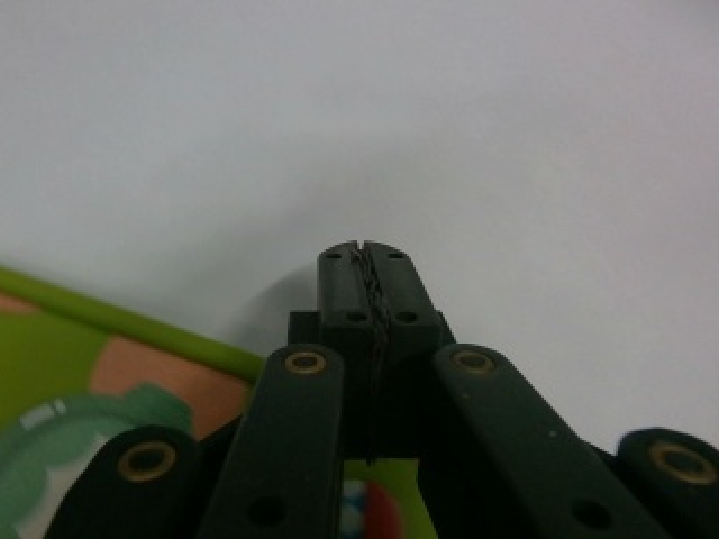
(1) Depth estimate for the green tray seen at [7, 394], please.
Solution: 96mm
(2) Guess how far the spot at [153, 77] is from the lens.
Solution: 135mm
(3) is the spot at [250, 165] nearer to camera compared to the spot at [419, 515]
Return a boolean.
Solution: false
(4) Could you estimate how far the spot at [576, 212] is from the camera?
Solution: 136mm
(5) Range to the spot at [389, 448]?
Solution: 79mm
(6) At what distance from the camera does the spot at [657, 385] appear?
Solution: 119mm
